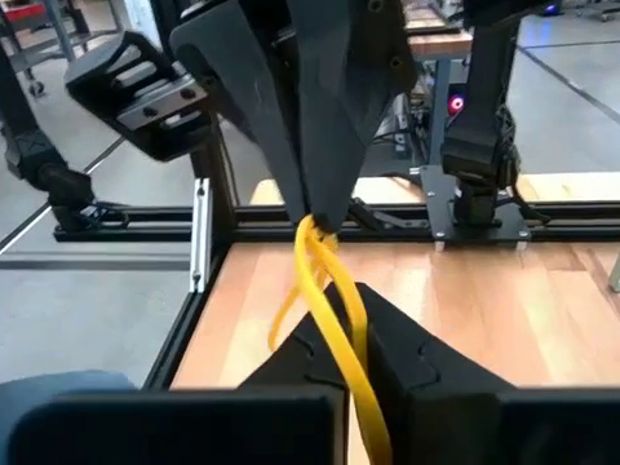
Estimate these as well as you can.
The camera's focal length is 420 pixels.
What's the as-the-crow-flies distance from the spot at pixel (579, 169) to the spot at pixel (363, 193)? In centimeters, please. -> About 211.9 centimeters.
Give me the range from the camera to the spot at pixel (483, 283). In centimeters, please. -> About 51.4 centimeters.
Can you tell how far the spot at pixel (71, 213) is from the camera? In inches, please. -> About 25.2 inches.
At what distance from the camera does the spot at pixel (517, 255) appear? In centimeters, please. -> About 55.1 centimeters.
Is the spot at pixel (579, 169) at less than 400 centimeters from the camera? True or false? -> True.
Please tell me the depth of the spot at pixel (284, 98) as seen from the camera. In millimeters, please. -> About 131 millimeters.
